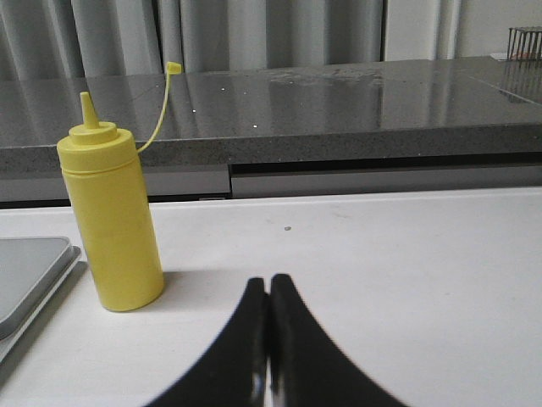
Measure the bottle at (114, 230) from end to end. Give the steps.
Actual span ≈ 19.9 cm
Edges: (84, 93), (132, 308)
Apparent span = √((132 - 84)² + (308 - 93)²) = 220 px
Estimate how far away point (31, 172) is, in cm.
59.9
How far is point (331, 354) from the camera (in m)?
0.075
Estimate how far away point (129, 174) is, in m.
0.351
